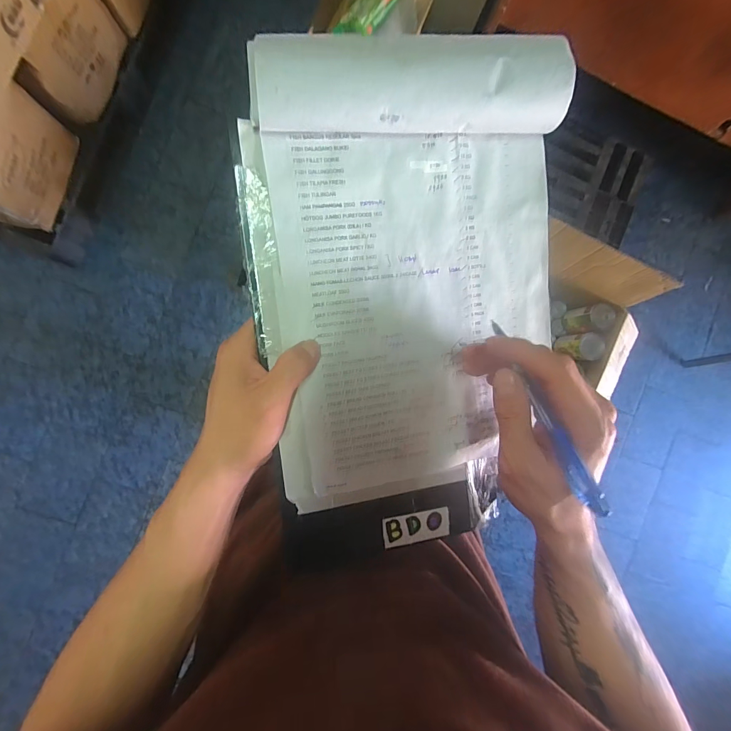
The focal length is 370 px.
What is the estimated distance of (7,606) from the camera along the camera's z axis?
48.71 inches

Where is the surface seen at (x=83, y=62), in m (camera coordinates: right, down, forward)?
(-0.798, -0.857, 1.035)

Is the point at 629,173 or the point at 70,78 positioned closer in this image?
the point at 70,78

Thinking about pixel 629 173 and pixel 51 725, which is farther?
pixel 629 173

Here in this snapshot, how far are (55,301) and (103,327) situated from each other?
0.18 metres

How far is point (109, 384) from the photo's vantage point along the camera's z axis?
4.273 feet

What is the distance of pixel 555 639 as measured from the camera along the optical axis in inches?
11.81

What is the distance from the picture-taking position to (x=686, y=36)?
38.98 inches

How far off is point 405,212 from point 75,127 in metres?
1.38

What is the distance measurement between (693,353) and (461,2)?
5.374 ft

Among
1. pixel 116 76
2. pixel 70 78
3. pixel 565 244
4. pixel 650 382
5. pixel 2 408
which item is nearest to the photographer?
pixel 565 244

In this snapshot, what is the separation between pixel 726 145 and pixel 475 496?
1.75 m

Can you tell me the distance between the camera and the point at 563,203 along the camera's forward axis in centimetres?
132.5

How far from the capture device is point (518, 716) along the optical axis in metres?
0.20

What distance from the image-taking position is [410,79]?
23.1cm

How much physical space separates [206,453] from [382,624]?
0.17 meters

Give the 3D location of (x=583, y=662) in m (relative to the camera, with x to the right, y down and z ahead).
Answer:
(0.168, 0.229, 0.282)

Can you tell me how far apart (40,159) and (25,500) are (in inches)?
44.07

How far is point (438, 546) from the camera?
37.4 centimetres

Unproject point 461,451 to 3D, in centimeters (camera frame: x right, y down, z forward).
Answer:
(7.9, 7.1, 30.2)

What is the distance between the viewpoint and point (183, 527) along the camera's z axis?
9.87 inches

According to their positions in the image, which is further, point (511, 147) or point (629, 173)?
point (629, 173)

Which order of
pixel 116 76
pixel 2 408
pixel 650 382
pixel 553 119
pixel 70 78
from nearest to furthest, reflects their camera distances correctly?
pixel 553 119 → pixel 70 78 → pixel 116 76 → pixel 2 408 → pixel 650 382
